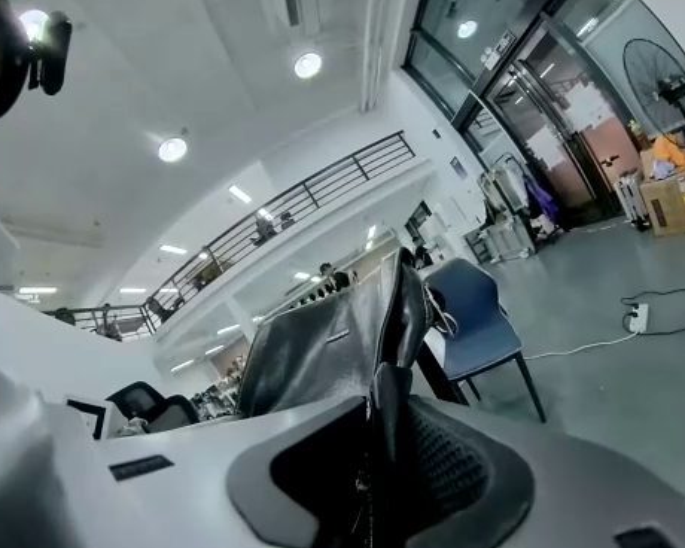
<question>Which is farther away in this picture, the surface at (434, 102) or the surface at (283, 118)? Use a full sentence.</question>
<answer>Comparing how far the surface at (434, 102) and the surface at (283, 118) are from the camera, the farther is the surface at (283, 118).</answer>
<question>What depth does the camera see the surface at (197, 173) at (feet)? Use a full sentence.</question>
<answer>The surface at (197, 173) lies at roughly 16.1 feet from the camera.</answer>
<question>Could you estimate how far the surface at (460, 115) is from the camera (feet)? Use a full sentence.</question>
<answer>From the look of it, the surface at (460, 115) is 10.5 feet from the camera.</answer>
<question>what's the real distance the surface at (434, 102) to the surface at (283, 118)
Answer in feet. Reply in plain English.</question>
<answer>Straight-line distance, the surface at (434, 102) to the surface at (283, 118): 11.1 feet.</answer>
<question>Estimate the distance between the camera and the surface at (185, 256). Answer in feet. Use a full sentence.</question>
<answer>From the look of it, the surface at (185, 256) is 21.0 feet from the camera.</answer>
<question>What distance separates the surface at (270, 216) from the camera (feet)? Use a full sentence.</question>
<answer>The surface at (270, 216) sits 16.5 feet from the camera.</answer>
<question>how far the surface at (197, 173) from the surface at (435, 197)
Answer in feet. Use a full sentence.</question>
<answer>The surface at (197, 173) and the surface at (435, 197) sit about 19.1 feet from each other.</answer>
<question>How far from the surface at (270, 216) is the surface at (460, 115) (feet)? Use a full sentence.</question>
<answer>A string stretched from the surface at (460, 115) to the surface at (270, 216) would measure 14.3 feet.</answer>
